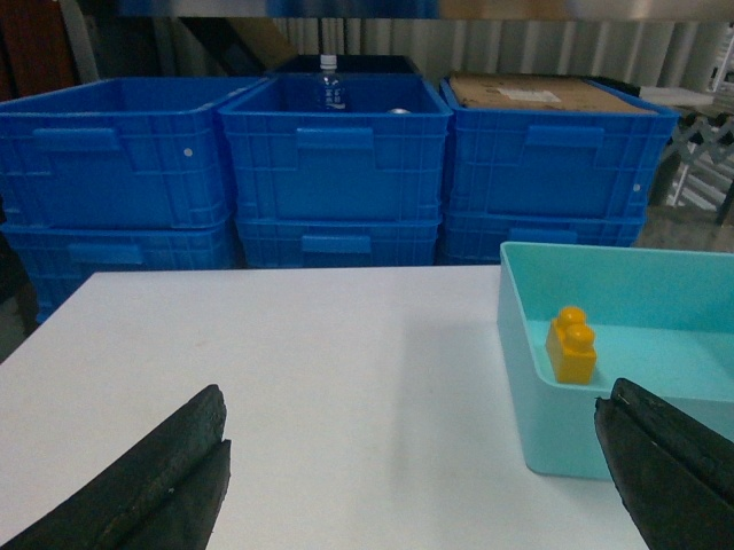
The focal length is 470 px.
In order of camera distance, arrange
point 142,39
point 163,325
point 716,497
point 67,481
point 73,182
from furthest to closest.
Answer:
point 142,39 > point 73,182 > point 163,325 > point 67,481 > point 716,497

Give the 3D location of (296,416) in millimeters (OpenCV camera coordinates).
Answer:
(-78, 122, 437)

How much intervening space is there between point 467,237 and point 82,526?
0.72 m

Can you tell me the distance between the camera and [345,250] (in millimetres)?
706

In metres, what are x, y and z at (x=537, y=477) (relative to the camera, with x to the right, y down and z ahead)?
(0.128, 0.156, 0.379)

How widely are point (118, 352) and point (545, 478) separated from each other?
457 millimetres

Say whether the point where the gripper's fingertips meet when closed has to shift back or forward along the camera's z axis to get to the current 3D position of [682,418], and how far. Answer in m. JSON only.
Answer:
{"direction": "back", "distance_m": 0.018}

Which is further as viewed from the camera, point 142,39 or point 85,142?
point 142,39

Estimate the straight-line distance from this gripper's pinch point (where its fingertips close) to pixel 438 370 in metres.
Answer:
0.40

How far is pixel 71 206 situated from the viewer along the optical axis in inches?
25.31

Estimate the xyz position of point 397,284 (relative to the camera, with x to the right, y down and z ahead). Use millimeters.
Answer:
(24, -2, 647)

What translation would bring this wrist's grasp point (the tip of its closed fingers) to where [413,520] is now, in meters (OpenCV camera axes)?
(0.016, 0.152, 0.247)

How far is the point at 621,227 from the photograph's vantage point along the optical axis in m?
0.73

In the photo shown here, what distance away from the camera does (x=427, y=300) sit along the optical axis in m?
0.61

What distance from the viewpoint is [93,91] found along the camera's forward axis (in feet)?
2.68

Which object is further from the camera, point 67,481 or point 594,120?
point 594,120

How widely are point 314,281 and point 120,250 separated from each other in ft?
0.91

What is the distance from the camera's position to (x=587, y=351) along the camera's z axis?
45.0cm

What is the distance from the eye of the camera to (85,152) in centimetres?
60.2

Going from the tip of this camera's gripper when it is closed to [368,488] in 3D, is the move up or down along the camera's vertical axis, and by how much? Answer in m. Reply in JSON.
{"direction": "down", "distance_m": 0.138}

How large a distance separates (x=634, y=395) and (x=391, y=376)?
403mm

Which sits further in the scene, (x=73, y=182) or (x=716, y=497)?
(x=73, y=182)

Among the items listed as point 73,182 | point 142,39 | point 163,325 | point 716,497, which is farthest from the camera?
point 142,39

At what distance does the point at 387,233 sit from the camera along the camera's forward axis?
707 mm

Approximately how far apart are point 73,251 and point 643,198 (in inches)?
33.50

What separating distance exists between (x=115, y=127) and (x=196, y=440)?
62.4 centimetres

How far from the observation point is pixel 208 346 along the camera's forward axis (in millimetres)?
529
